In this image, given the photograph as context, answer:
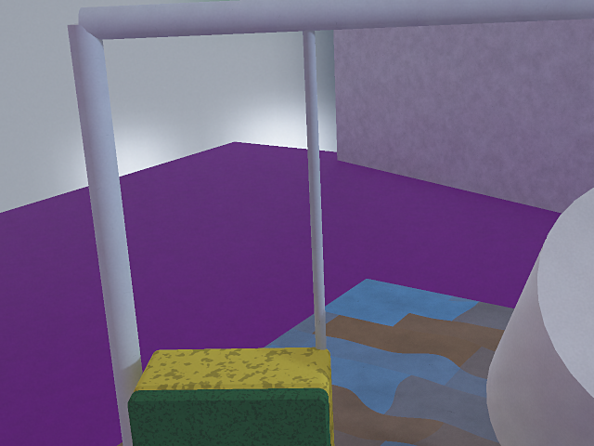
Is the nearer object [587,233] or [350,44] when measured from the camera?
[587,233]

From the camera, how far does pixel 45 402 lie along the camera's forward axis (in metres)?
2.47

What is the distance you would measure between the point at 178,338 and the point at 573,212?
8.952 feet

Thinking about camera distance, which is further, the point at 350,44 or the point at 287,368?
the point at 350,44

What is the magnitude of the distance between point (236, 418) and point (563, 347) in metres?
0.10

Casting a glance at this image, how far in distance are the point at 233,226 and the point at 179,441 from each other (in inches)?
155.36

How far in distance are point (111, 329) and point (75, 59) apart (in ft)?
0.30

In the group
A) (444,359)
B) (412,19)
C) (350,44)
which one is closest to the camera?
(412,19)

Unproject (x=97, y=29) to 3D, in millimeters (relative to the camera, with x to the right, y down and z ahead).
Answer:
(-61, -59, 232)

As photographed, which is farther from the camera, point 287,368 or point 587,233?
point 287,368

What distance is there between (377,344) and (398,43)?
4.28 meters

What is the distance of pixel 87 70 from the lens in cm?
23.6

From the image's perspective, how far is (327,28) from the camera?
23.0cm

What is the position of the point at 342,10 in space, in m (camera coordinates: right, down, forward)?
(0.013, -0.063, 0.226)

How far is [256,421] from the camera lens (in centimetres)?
23.9

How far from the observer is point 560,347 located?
0.21m

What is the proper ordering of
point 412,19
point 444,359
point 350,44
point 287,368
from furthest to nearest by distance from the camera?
point 350,44
point 444,359
point 287,368
point 412,19

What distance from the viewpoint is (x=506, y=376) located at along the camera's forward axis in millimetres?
274

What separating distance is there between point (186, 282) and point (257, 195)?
1427 mm

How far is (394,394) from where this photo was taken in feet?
2.25

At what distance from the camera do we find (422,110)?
479.2 centimetres

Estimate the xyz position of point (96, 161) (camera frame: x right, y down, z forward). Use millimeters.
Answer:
(-65, -20, 244)

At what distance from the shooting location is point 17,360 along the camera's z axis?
2.77 metres
